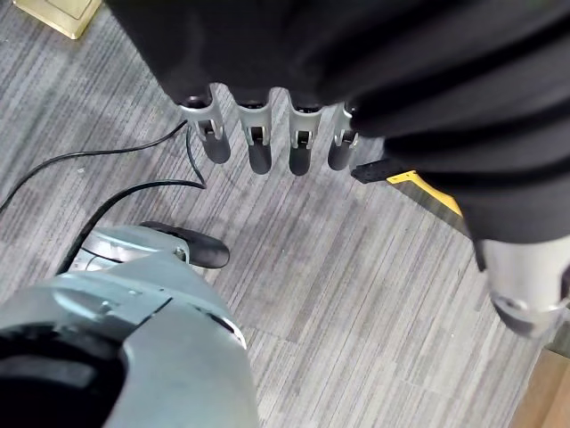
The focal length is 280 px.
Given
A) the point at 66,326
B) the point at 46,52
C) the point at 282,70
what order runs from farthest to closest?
the point at 46,52
the point at 66,326
the point at 282,70

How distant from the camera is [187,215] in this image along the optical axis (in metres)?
0.603

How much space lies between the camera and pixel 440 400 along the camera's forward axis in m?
0.919

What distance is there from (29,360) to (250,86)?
15.1 cm

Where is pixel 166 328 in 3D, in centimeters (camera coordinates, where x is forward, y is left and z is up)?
(16.4, 7.4, -5.7)

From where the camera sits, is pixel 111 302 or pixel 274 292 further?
pixel 274 292

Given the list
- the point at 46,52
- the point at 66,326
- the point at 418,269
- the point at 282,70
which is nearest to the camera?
the point at 282,70

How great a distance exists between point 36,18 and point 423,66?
0.757 meters

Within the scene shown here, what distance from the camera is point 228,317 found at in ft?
0.748

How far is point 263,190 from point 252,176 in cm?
3.8

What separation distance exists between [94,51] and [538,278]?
72.7 cm

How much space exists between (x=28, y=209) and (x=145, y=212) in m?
0.208

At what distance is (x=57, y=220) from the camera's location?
1.793 ft

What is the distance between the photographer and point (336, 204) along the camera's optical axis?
2.283ft

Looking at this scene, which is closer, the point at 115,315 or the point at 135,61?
the point at 115,315

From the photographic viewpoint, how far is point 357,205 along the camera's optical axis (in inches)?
28.10

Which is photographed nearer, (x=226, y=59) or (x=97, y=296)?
(x=226, y=59)

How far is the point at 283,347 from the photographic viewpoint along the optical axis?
712mm

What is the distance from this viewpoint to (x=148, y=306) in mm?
177

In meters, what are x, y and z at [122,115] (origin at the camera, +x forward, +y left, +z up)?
(0.556, 0.339, 0.232)

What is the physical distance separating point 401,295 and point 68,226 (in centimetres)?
82.2

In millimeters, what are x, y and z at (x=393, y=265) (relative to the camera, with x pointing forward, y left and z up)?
(775, -282, -94)

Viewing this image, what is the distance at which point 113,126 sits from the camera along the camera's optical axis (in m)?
0.554
